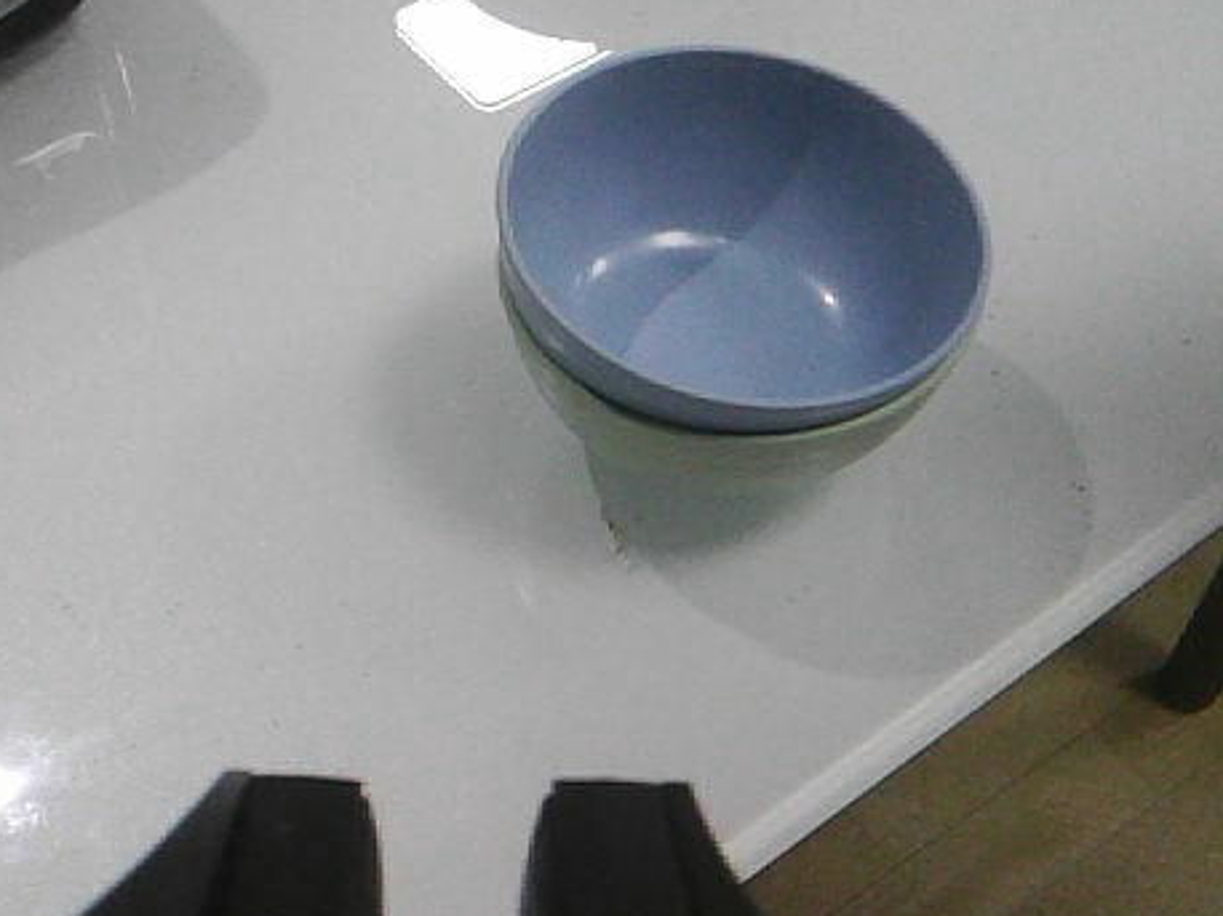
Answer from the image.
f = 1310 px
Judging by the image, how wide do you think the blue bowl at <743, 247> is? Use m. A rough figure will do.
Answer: 0.13 metres
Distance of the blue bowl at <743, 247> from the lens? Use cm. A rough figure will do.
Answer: 42 centimetres
